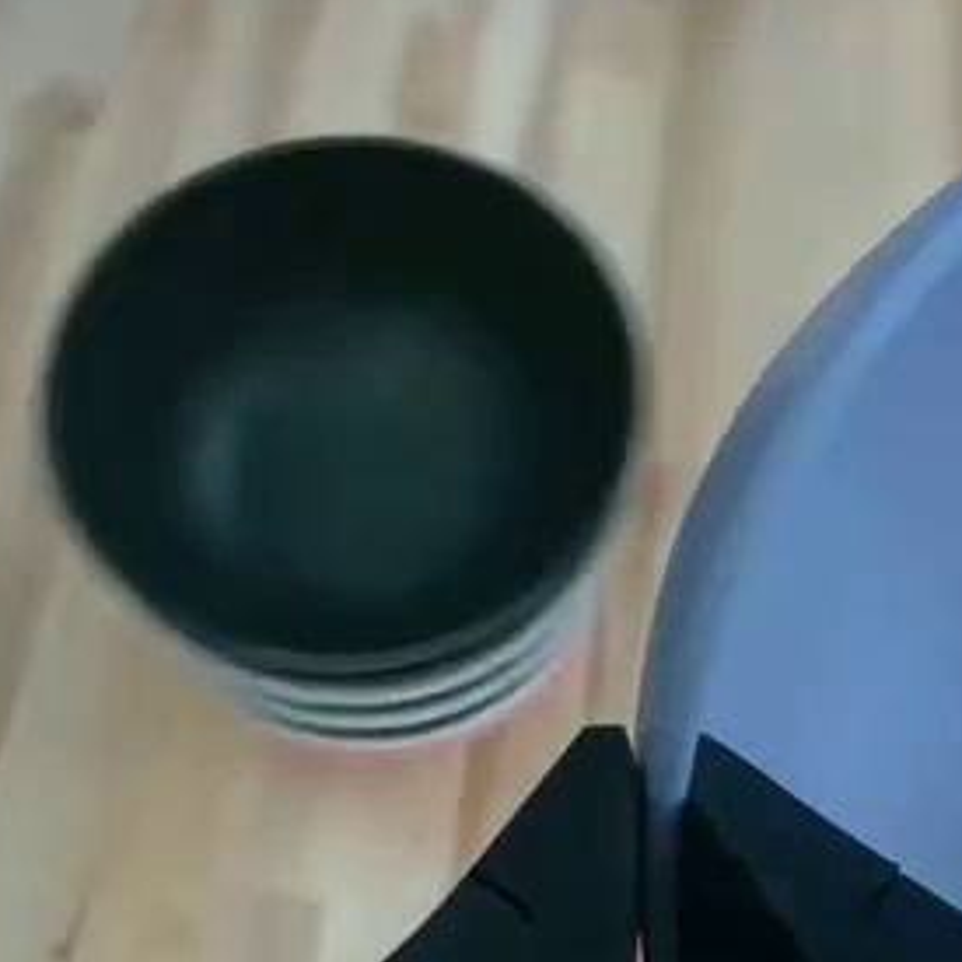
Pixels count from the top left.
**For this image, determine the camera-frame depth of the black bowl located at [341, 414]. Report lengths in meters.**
Roughly 0.344 meters

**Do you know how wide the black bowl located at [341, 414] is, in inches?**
Roughly 6.0 inches

